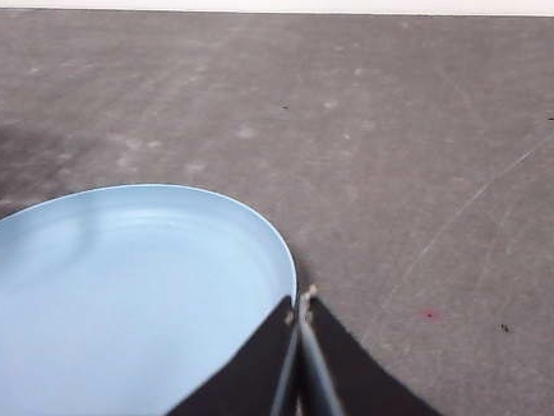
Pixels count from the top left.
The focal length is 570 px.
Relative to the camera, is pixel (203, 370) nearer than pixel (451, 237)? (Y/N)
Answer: Y
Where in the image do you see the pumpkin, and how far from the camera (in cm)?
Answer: I can't see the pumpkin here.
